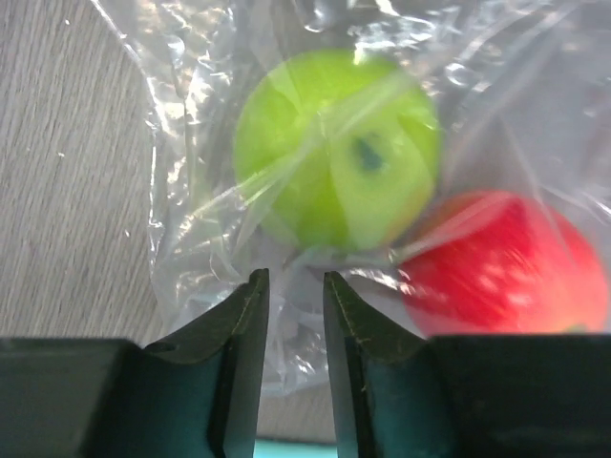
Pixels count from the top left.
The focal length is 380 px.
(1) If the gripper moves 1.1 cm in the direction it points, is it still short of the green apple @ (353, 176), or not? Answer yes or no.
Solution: yes
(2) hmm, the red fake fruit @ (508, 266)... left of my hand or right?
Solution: right
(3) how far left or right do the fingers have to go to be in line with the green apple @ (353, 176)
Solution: 2.2 cm right
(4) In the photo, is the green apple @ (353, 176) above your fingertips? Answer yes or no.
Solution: yes
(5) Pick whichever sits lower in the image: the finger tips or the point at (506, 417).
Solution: the point at (506, 417)
